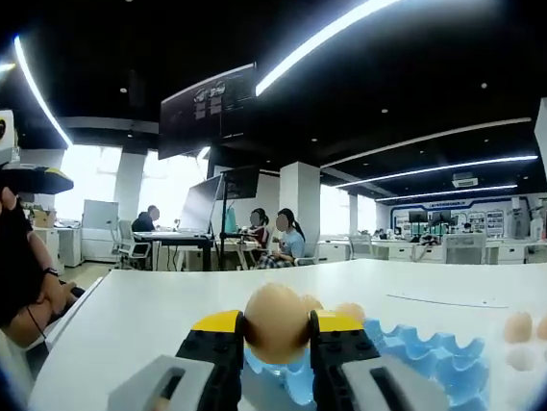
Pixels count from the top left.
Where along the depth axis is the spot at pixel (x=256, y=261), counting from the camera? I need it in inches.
91.7 in
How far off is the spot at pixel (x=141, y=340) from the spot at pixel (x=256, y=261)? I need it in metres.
2.224 m
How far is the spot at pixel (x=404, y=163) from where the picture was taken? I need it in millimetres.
4023 mm
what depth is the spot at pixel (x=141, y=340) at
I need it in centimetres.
16.4 cm
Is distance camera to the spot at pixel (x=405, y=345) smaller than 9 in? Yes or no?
yes
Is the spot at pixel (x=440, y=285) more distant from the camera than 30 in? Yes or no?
no
